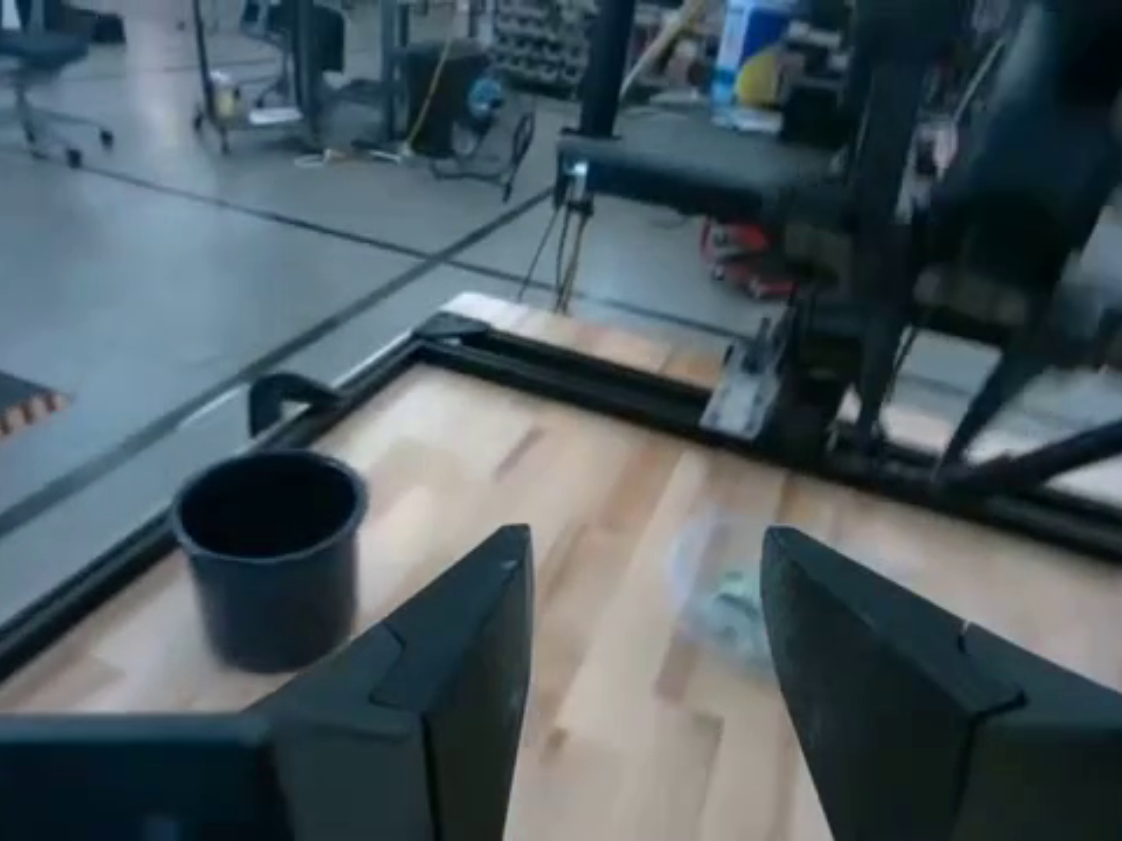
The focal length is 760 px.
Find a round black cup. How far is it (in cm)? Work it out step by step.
Location: (265, 515)
Edge pixels: (268, 454), (268, 671)
Size in the image = 671 - 454 = 217 px
Actual size ≈ 12.4 cm
Depth = focal length × actual size / size in the image = 760 × 12.4 / 217 = 43.4 cm
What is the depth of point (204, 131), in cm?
441.6
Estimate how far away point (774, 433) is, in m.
0.65
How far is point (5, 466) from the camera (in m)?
1.85
